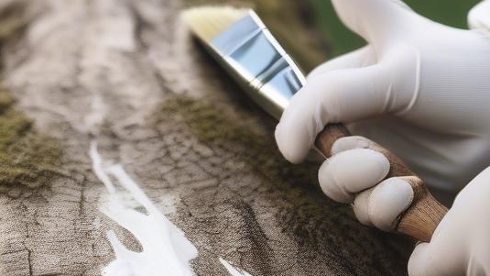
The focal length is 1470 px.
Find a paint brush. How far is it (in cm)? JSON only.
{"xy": [282, 85], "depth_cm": 88.0}
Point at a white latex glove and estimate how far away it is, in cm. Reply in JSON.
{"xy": [414, 93], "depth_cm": 84.7}
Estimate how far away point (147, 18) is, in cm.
101.8
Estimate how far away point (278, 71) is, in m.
0.88
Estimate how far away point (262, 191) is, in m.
0.85
